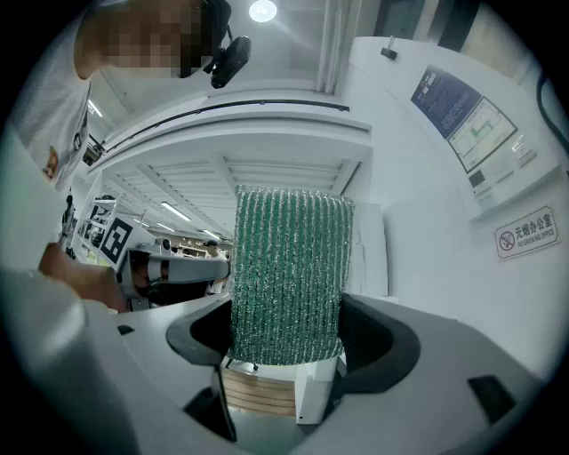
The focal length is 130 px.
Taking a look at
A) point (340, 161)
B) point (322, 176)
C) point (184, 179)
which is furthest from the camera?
point (184, 179)

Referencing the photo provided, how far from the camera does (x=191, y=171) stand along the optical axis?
2070mm

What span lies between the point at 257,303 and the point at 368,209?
1.060 metres

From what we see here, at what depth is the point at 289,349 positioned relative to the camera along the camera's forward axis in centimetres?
8.3

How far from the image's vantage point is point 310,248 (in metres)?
0.094

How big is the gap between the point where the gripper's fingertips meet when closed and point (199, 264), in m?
0.099

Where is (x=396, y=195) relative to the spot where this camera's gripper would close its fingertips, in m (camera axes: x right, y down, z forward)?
(0.805, -0.288, 0.689)

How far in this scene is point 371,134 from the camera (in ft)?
3.734

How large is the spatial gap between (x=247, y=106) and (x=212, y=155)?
0.787 meters

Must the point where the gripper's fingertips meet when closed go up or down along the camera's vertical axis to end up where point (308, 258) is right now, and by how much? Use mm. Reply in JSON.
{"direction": "up", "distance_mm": 31}

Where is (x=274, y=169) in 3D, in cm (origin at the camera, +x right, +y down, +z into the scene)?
(-18.3, -89.8, 197.0)

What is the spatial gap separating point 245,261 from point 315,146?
149.0 centimetres

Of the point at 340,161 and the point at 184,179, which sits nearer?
the point at 340,161

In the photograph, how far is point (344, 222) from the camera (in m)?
0.099

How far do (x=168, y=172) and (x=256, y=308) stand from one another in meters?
3.256

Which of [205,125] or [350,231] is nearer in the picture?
[350,231]

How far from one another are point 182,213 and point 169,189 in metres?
1.102

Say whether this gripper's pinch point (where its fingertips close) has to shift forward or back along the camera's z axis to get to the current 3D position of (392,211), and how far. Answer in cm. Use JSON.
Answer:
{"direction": "forward", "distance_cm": 73.0}

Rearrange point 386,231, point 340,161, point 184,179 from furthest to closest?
point 184,179 → point 340,161 → point 386,231

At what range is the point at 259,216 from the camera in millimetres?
99

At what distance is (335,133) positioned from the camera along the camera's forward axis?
3.821 ft

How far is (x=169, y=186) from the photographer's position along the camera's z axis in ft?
8.154

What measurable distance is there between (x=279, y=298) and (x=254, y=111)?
68.77 inches

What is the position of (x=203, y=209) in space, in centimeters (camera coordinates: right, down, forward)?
(-242.7, -53.5, 355.7)

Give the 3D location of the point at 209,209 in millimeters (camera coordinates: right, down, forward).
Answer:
(-2192, -522, 3522)

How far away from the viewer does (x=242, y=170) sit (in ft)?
6.723
